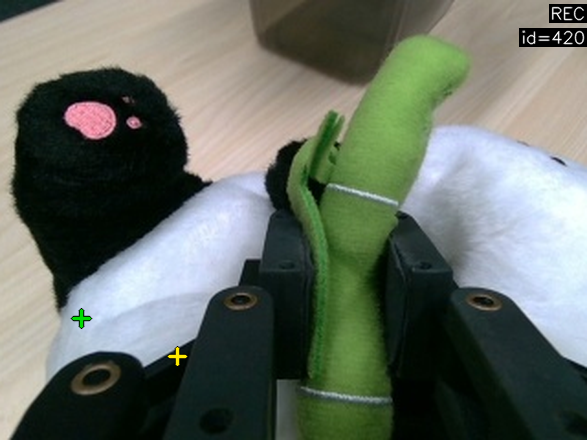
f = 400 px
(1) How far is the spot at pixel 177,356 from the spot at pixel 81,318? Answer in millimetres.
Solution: About 36mm.
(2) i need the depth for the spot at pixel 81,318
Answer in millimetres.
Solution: About 88mm.
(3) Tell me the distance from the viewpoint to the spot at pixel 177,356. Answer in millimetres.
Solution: About 65mm.
